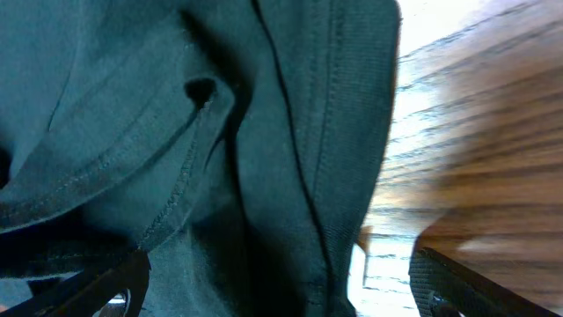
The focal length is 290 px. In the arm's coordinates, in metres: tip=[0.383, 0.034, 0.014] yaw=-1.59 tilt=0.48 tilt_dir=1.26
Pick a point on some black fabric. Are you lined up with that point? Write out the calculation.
Black fabric: pixel (196, 110)
Where the gripper would land: (299, 235)
Error right in the image ≈ -0.040 m
Error up in the image ≈ 0.047 m
Image right, in the arm's axes = (cos(yaw), sin(yaw)) = (cos(-1.59), sin(-1.59)) = (-0.019, -1.000)
Image up, in the arm's axes = (-sin(yaw), cos(yaw)) = (1.000, -0.019)
Move = error right × image right + error up × image up = -0.040 × (-0.019, -1.000) + 0.047 × (1.000, -0.019) = (0.048, 0.039) m
Target = tip + move = (0.383, 0.034) + (0.048, 0.039) = (0.431, 0.073) m
Length of the move = √(0.048² + 0.039²) = 0.062 m
Lined up (within 0.02 m)? 0.062 ≥ 0.02, so no
